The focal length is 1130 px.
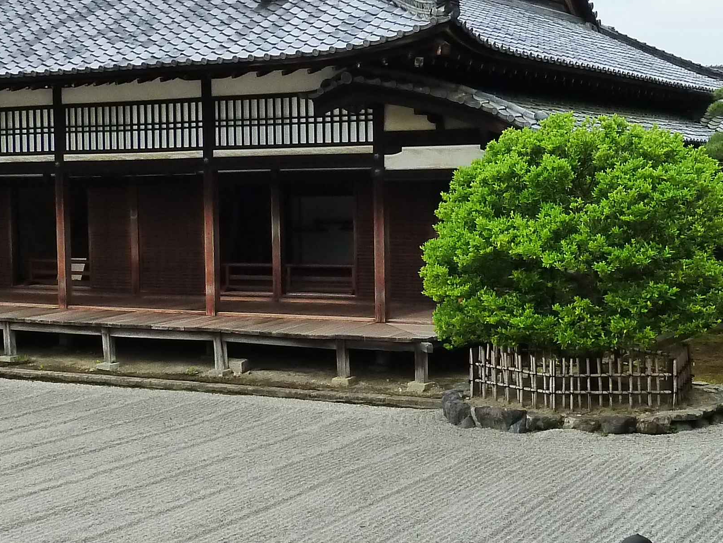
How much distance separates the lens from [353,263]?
17.8 metres

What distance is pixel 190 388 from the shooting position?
16.0 meters

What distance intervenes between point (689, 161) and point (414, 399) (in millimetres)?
4567

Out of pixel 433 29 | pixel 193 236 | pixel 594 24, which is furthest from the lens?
pixel 594 24

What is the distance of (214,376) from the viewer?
53.6 ft

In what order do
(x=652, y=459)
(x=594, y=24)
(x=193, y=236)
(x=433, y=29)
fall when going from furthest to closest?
(x=594, y=24) → (x=193, y=236) → (x=433, y=29) → (x=652, y=459)

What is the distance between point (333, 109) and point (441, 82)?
1.72 m

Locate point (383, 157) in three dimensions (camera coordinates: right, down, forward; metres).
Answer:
(0.31, -1.63, 15.91)

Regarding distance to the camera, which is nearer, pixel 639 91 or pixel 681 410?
pixel 681 410

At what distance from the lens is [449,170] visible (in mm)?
15599

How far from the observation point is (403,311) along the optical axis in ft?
56.1

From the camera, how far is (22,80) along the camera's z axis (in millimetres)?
17668

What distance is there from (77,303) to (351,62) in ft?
24.6

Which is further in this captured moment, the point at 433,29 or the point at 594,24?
the point at 594,24

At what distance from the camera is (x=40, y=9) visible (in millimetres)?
20208

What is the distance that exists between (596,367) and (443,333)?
6.07ft

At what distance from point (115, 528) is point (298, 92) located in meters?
8.77

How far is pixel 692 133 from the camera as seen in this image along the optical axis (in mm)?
20700

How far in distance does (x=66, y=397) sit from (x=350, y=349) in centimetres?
396

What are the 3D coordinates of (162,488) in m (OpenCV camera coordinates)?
(-1.87, 2.03, 10.73)

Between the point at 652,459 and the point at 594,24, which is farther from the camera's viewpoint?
the point at 594,24

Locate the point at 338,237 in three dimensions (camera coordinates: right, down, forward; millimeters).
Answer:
(-376, -573, 18566)

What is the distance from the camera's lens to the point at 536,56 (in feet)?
54.5
